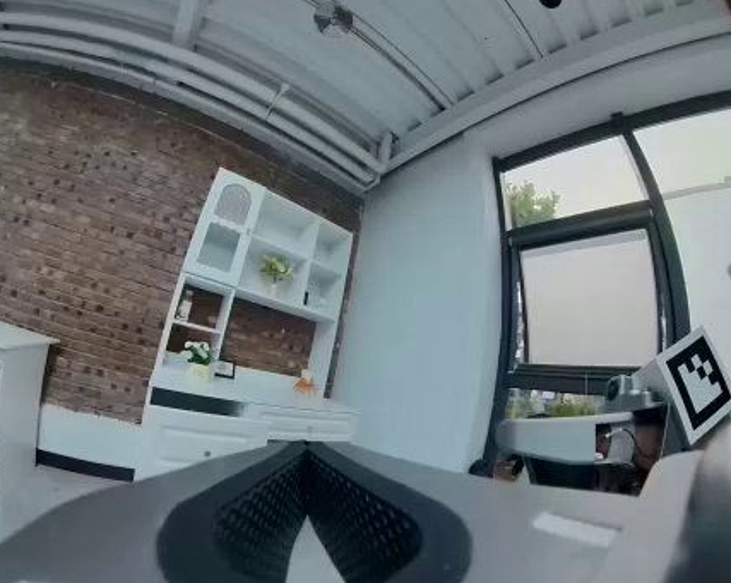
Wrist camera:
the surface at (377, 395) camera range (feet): 5
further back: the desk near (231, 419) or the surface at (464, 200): surface at (464, 200)
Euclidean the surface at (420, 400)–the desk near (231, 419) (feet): 4
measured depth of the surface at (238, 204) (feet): 4
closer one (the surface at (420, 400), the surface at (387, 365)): surface at (420, 400)
